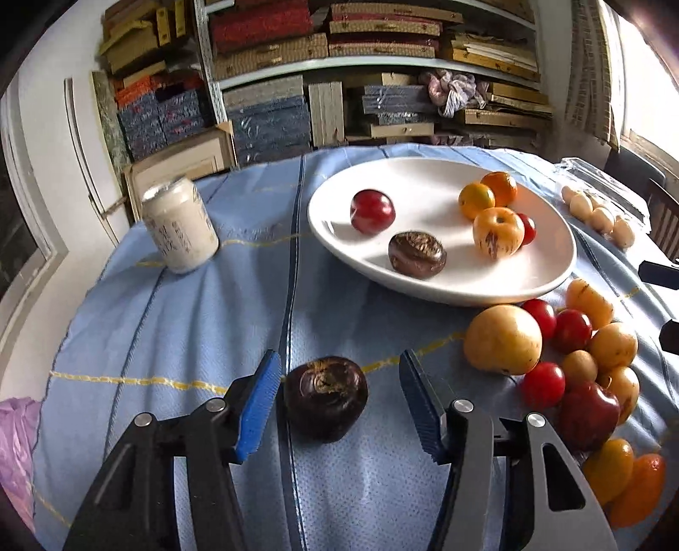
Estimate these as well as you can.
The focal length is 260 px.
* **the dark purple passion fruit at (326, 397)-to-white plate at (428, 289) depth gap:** 2.7 cm
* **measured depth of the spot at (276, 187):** 37.1 cm
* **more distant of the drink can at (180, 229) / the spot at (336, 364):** the drink can at (180, 229)
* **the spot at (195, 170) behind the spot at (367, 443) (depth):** 91.2 cm
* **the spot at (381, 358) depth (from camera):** 14.9 cm
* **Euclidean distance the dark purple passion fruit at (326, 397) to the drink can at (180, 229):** 19.8 cm
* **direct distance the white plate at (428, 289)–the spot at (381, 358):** 4.9 cm
